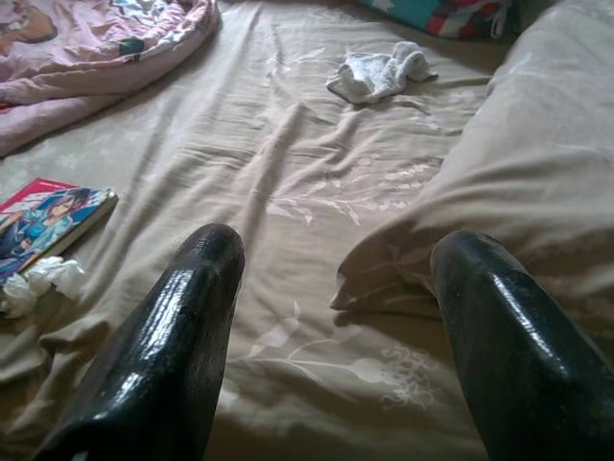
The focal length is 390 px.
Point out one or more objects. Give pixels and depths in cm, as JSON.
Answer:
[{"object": "small crumpled white tissue", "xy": [35, 283], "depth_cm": 39.3}]

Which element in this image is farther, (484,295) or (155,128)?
(155,128)

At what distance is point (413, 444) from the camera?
1.064ft

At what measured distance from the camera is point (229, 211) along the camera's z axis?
19.08 inches

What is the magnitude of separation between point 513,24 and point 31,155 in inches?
33.78

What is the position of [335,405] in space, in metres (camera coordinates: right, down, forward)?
(0.024, 0.150, 0.331)

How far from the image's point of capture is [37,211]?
0.498 meters

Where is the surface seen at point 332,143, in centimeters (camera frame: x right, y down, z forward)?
(3.6, -13.0, 57.1)

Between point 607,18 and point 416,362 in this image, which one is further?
point 607,18

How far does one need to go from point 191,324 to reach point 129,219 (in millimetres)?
467

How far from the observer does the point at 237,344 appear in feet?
1.190

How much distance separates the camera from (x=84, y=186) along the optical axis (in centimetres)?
53.6

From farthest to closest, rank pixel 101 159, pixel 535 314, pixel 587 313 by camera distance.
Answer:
1. pixel 101 159
2. pixel 587 313
3. pixel 535 314

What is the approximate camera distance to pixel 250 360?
1.153 feet

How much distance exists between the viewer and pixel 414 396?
32.5cm

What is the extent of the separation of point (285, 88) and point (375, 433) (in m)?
0.560

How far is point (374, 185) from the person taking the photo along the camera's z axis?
507 millimetres
